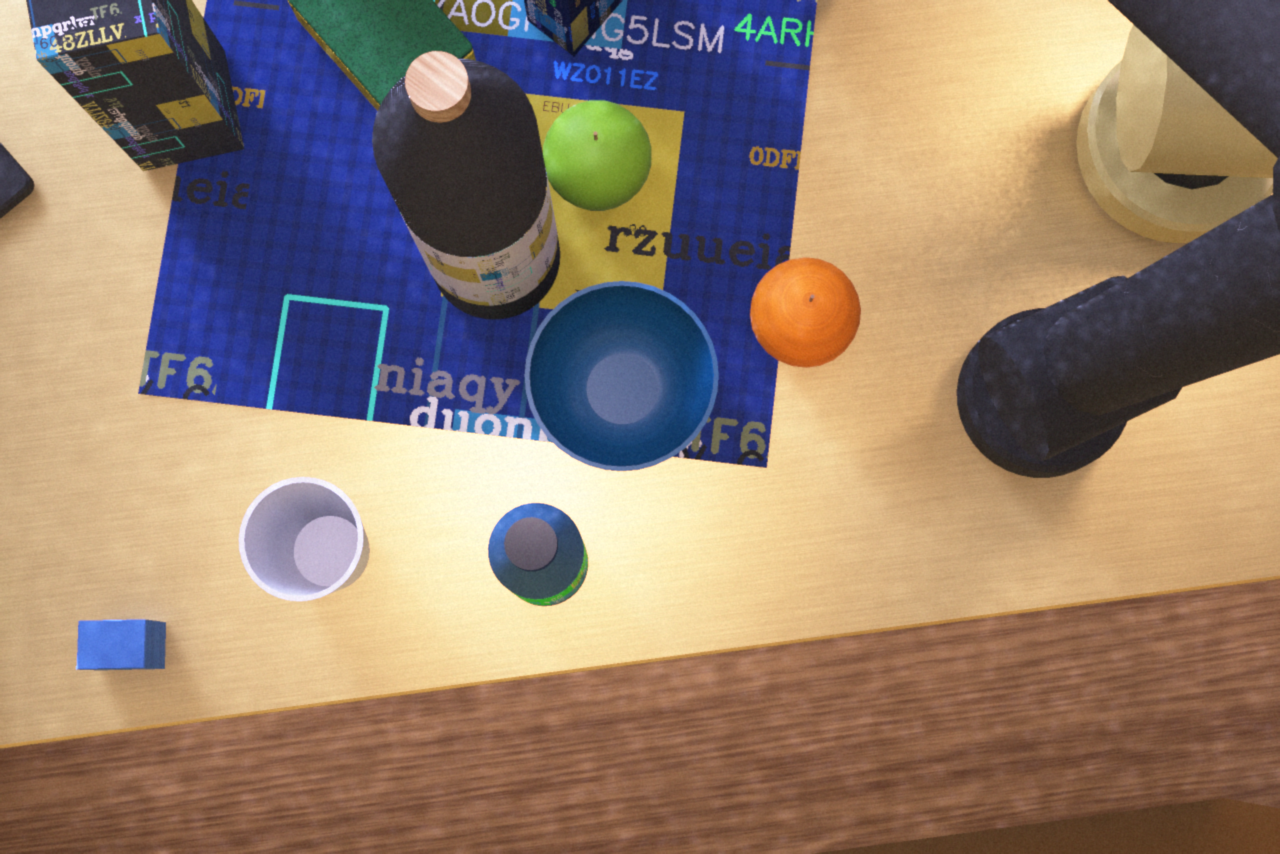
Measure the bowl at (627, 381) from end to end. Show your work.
Actual size: about 12.2 cm
Endpoints: (554, 308), (689, 443)
Size in the image = sqrt((689 - 554)^2 + (443 - 308)^2) = 191 px
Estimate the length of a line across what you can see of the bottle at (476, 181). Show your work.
Actual size: about 8.6 cm
Endpoints: (403, 218), (541, 149)
Size in the image = sqrt((541 - 403)^2 + (218 - 149)^2) = 154 px
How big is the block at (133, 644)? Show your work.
Actual size: about 5.3 cm
Endpoints: (78, 644), (165, 644)
Size in the image = 165 - 78 = 87 px
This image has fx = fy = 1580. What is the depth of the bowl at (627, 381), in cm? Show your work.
Depth = focal length * actual size / size in the image = 1580 * 12.2 / 191 = 100.9 cm
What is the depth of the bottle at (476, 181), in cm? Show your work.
Depth = focal length * actual size / size in the image = 1580 * 8.6 / 154 = 88.2 cm
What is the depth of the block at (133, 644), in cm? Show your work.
Depth = focal length * actual size / size in the image = 1580 * 5.3 / 87 = 96.3 cm
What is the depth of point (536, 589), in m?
0.925
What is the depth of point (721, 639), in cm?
102.4
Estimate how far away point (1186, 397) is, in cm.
105.0
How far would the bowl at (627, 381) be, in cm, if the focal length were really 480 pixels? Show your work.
Depth = focal length * actual size / size in the image = 480 * 12.2 / 191 = 30.7 cm
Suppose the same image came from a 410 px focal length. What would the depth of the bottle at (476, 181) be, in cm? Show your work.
Depth = focal length * actual size / size in the image = 410 * 8.6 / 154 = 22.9 cm
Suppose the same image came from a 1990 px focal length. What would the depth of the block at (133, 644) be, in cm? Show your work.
Depth = focal length * actual size / size in the image = 1990 * 5.3 / 87 = 121.2 cm
